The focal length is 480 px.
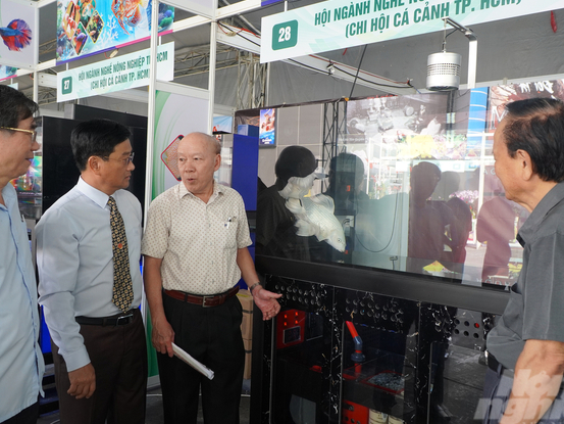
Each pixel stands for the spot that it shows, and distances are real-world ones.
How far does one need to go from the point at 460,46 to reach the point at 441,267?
6.72 m

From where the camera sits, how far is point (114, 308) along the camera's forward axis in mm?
1988

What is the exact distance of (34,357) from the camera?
4.74 feet

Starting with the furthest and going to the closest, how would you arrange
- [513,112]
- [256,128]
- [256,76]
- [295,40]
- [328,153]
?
[256,76] > [256,128] > [295,40] > [328,153] > [513,112]

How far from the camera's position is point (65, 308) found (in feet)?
5.80

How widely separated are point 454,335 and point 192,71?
41.1 feet

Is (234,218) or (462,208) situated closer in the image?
(462,208)

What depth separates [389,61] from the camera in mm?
8506

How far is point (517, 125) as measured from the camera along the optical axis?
126 centimetres

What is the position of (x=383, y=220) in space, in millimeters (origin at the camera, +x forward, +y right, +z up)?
(2020, 428, -34)

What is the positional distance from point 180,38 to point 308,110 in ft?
33.6

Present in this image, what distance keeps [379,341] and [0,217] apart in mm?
1563

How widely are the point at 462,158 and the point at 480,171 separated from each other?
82mm

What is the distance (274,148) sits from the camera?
7.61 ft

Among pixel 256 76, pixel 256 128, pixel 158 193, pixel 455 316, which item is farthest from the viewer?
pixel 256 76

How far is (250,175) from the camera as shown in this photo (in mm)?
3787

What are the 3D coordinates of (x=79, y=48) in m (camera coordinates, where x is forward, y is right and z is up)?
(4.46, -1.88, 1.51)

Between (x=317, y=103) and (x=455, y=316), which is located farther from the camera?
(x=317, y=103)

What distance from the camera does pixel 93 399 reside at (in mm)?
1959

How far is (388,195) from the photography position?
2.01 m

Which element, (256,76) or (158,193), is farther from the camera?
(256,76)

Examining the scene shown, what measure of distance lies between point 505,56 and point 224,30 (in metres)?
5.24

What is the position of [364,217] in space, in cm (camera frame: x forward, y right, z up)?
(207, 35, -2)
